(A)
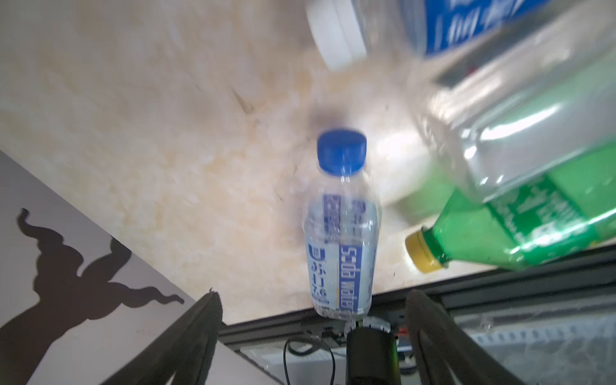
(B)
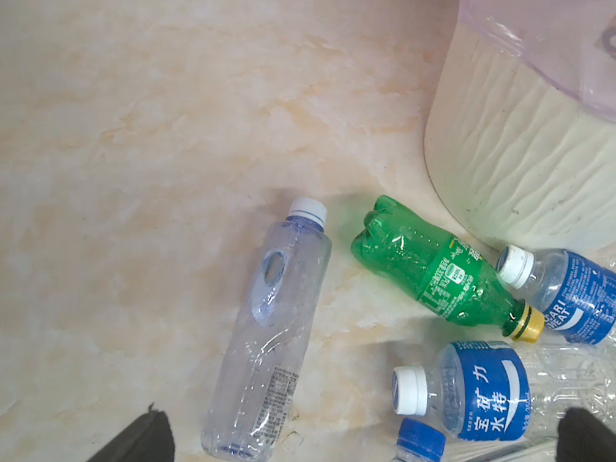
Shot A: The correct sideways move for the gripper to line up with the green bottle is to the right.
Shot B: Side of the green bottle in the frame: right.
